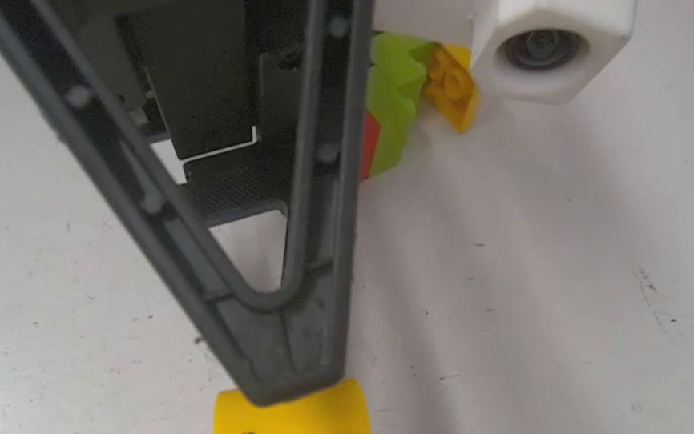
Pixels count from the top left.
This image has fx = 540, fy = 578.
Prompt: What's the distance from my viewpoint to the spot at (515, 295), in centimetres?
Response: 25.7 cm.

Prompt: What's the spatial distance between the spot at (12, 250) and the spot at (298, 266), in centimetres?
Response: 19.3 cm.

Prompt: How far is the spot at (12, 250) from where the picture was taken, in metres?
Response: 0.215 m.

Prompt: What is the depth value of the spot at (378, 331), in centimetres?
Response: 23.0 cm.

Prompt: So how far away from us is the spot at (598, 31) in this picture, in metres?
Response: 0.133 m.

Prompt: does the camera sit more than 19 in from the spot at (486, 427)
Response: No.

